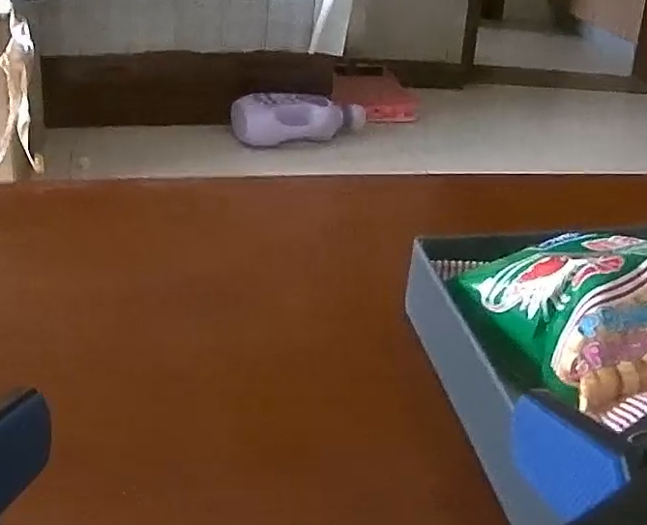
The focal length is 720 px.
What distance separates the tray at pixel 437,328 from the camera?
=> 1.1 feet
The purple bottle at pixel 293,121 and pixel 595,304: which one is nearer to the camera?
=> Pixel 595,304
what is distance of pixel 220,131 to the camera
=> 5.8 feet
Depth to pixel 249,19, please.
=> 5.5 feet
How far do you reckon the tray at pixel 437,328 is from pixel 595,304?
=> 0.3 feet
What's the distance from my viewpoint to pixel 115,165?
=> 5.0 feet
